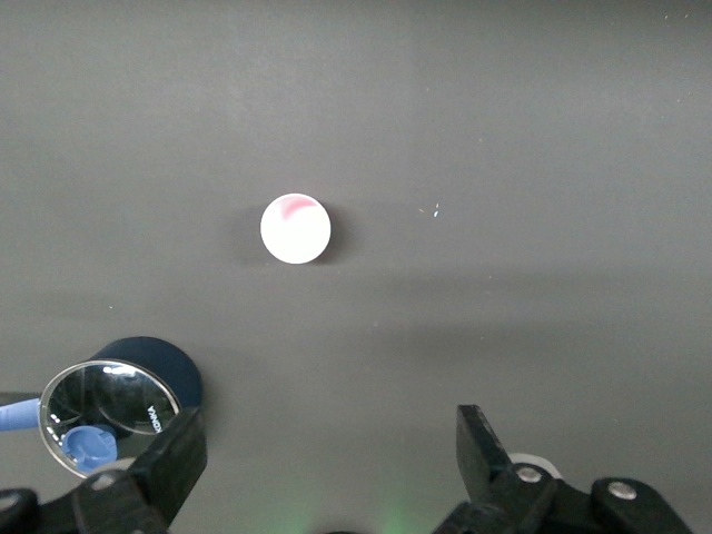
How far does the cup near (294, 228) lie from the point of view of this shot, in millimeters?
That's 516 mm.
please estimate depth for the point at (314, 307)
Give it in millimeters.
I'd estimate 579 mm.
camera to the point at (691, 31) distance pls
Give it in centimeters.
The camera is 50 cm from the point at (691, 31).
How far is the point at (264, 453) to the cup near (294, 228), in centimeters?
Around 35 cm, point to point.
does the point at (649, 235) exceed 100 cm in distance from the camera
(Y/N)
N
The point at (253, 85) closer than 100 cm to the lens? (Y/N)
Y
